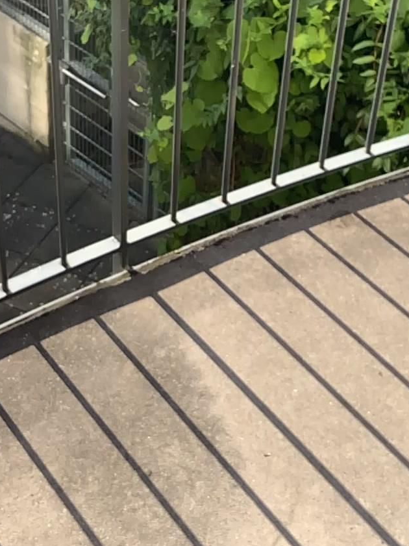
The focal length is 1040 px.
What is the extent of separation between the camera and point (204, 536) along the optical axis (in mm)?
1655

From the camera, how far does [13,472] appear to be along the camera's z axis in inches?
67.4

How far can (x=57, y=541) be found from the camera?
1627 millimetres

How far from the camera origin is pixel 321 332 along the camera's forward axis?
2.00 metres

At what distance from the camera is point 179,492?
1711 millimetres

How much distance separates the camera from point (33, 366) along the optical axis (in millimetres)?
1878

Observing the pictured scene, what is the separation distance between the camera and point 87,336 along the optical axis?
1.95m

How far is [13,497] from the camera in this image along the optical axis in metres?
1.68

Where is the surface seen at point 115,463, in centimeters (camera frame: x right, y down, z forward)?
(-15, 31, 174)

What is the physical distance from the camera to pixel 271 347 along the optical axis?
6.43ft
